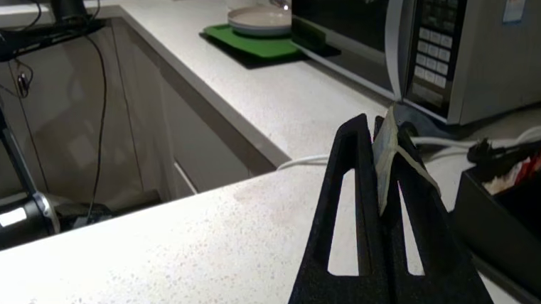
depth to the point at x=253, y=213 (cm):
55.0
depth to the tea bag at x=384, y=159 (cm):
10.9
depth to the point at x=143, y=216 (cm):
55.4
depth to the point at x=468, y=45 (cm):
61.2
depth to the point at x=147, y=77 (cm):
150.6
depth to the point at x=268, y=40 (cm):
112.4
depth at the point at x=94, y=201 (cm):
184.7
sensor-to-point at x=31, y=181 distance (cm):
124.6
